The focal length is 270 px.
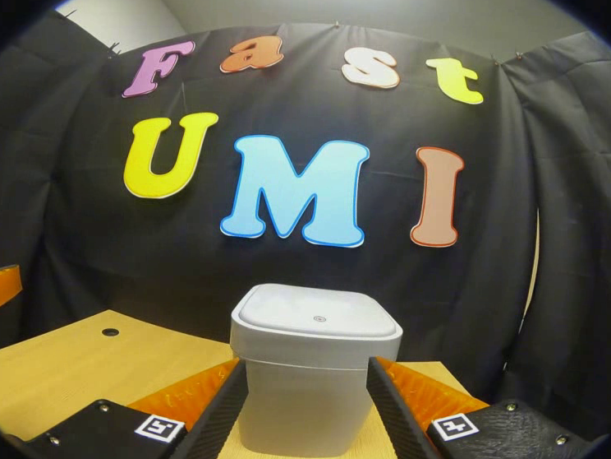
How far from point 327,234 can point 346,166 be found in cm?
19.3

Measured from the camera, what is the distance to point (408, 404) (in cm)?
8.0

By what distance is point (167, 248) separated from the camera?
66.7 cm

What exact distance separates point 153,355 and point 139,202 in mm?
497

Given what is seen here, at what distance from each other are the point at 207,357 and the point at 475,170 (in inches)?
36.98

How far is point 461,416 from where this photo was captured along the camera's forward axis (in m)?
0.056

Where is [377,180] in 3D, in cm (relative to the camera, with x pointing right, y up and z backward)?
(17.9, 14.1, -63.1)

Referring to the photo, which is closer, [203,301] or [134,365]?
[134,365]

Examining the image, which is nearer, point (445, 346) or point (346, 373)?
point (346, 373)

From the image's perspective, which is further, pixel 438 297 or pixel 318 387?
pixel 438 297

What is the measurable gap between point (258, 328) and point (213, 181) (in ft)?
1.725

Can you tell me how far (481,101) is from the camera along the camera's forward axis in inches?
24.37

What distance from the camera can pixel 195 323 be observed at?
2.230ft

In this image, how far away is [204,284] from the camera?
0.664m

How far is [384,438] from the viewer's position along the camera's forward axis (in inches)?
12.25

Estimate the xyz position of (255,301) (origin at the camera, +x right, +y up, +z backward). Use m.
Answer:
(-0.065, -0.105, -0.325)

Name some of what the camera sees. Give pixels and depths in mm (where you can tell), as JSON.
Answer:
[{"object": "garbage bin", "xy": [313, 374], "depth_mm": 243}, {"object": "wooden tabletop", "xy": [58, 366]}]

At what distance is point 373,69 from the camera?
65.5cm
